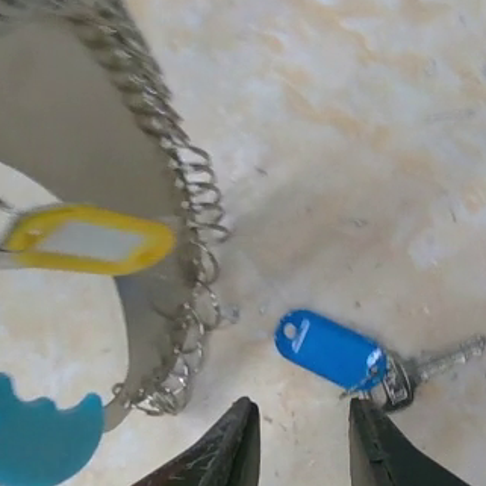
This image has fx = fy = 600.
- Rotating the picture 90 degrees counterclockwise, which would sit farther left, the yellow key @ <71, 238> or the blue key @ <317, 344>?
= the yellow key
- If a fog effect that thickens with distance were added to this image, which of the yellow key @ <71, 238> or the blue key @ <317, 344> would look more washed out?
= the blue key
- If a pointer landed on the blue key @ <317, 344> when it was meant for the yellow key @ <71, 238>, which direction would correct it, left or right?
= left
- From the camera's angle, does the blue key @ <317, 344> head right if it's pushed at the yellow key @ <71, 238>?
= no
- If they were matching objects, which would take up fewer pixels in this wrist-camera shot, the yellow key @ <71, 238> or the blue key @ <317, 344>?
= the blue key
